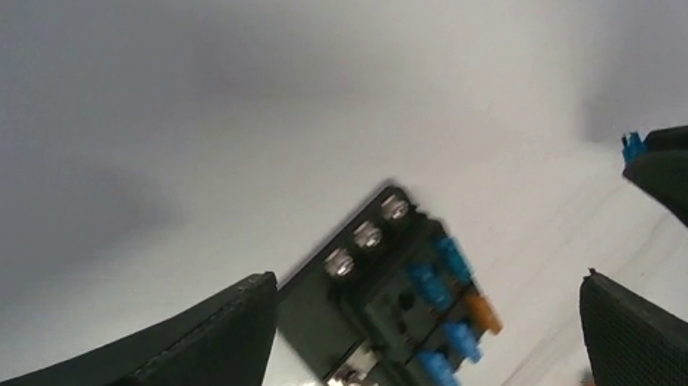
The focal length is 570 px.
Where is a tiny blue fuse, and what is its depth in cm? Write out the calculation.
Location: (445, 246)
Endpoints: (441, 237), (466, 283)
Size in the image = √((466 − 441)² + (283 − 237)²) = 52 px
Real size ≈ 2.0 cm
Distance = focal length × real size / size in the image = 570 × 2.0 / 52 = 21.9 cm
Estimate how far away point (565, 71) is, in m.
0.307
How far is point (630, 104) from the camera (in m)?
0.357
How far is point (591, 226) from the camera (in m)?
0.329
